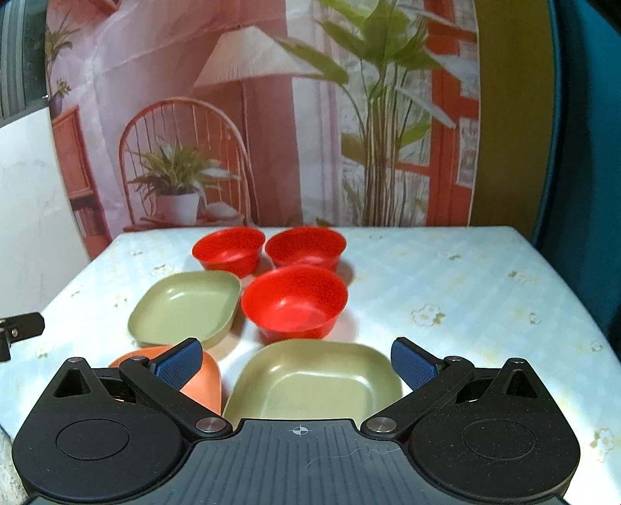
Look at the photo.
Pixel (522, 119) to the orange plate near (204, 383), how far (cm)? 77.9
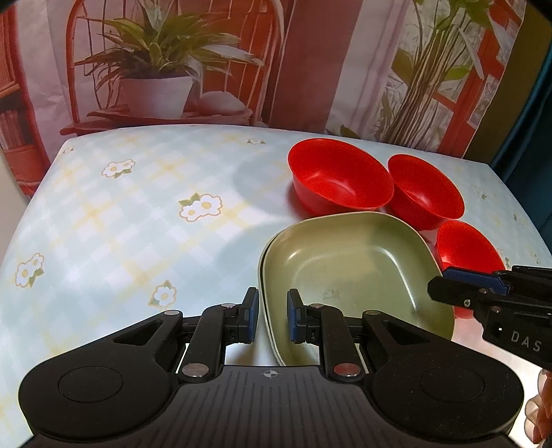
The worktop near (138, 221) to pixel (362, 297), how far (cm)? 22.0
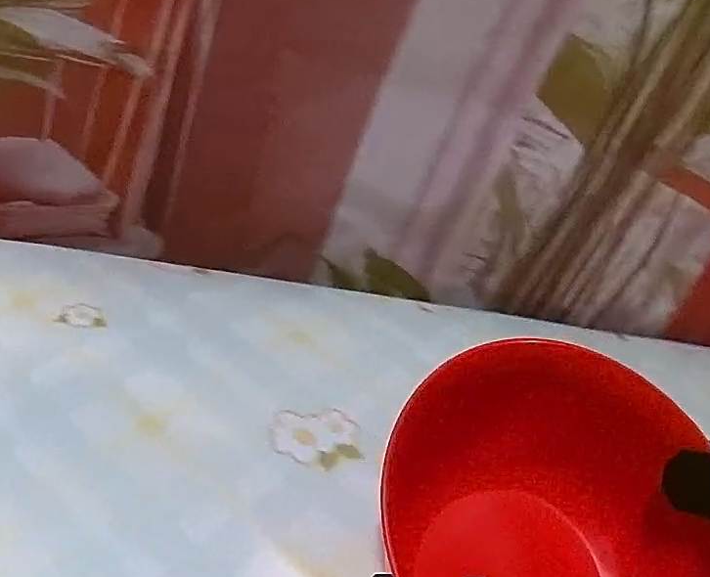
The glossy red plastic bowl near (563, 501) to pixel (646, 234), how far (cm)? 34.9
